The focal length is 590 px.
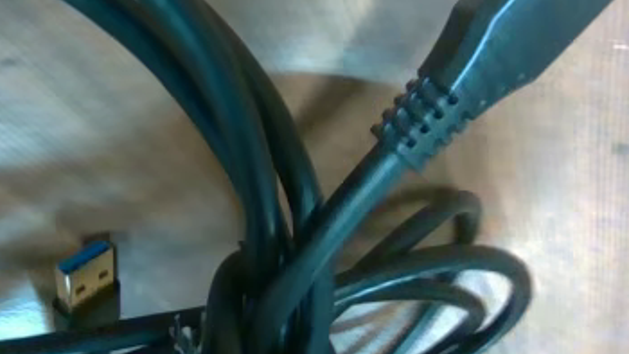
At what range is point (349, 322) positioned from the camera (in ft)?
0.632

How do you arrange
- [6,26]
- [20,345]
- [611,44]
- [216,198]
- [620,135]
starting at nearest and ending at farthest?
[6,26] < [20,345] < [216,198] < [611,44] < [620,135]

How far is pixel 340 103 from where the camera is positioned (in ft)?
0.416

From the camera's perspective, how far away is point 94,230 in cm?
11.9

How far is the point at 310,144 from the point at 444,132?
0.039 metres

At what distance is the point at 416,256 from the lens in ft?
0.523

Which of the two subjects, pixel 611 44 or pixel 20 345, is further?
pixel 611 44

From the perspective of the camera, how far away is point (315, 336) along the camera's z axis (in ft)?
0.385

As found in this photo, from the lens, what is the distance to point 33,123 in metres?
0.097

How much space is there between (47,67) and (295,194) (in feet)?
0.157

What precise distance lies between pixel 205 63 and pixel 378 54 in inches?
1.81

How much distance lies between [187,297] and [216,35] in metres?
0.082

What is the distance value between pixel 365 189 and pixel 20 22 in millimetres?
62

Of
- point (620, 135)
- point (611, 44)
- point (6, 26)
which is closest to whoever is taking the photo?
point (6, 26)

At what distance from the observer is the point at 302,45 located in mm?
112

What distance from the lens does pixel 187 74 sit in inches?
3.56

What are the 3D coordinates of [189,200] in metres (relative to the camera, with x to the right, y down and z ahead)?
(-0.028, 0.005, 0.126)

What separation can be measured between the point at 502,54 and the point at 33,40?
0.074m

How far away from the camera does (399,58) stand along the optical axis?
0.412 ft

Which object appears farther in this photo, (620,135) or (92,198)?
(620,135)

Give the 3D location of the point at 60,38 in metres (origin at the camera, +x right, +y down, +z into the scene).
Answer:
(-0.041, -0.022, 0.090)

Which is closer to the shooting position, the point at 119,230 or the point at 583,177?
the point at 119,230

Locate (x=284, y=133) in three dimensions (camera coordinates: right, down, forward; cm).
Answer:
(-0.5, -0.7, 10.2)
